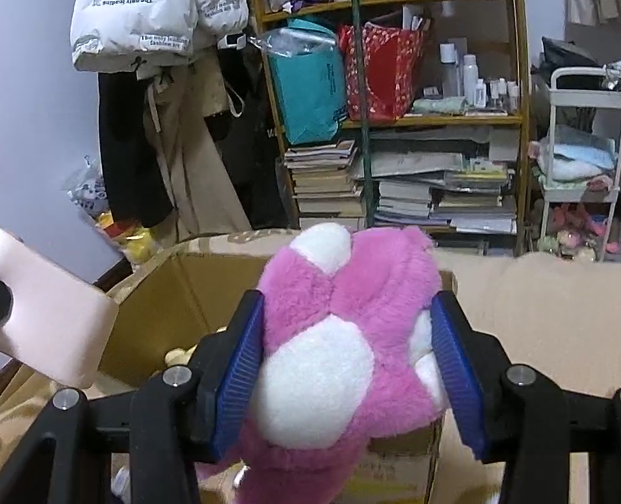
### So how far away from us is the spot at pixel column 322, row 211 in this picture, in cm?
Its depth is about 116.9 cm.

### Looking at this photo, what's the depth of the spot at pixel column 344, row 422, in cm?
That's 9.8 cm.

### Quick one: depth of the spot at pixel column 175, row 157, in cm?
106.7 cm or so.

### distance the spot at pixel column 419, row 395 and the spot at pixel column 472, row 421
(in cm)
Roughly 2.9 cm.

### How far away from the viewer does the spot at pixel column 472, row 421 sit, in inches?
Looks like 2.8 in.

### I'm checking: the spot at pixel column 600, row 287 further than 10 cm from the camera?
Yes

